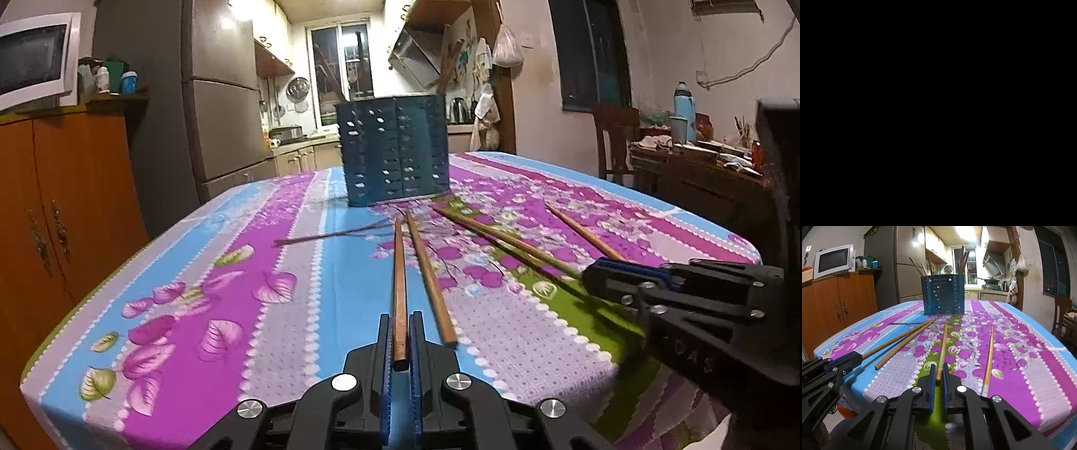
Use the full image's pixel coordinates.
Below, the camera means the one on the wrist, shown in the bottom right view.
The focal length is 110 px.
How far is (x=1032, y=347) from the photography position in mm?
169

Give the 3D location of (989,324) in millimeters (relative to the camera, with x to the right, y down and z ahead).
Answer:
(136, -36, 284)

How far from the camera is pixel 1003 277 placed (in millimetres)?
1839

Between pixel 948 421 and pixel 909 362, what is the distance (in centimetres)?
10.4

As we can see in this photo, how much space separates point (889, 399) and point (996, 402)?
7.6 cm

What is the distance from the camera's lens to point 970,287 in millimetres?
3204

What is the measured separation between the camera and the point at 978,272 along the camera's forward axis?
3.063 metres

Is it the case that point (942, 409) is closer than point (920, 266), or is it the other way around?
point (942, 409)

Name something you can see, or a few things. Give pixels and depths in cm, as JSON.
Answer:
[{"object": "table", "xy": [1031, 347], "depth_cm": 16.9}, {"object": "blue perforated utensil holder", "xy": [943, 295], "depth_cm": 35.3}]

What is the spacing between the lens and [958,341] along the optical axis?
0.210 meters

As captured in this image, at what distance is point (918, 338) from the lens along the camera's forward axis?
233 mm

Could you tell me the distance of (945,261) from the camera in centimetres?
280.5

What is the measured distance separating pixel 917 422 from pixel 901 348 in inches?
5.57

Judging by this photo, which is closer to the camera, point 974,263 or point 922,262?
point 922,262

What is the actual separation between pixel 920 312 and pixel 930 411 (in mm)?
416

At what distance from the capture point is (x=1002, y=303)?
648mm

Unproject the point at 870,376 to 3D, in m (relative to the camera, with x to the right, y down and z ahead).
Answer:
(-0.098, 0.054, 0.132)

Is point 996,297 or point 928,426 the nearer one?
point 928,426
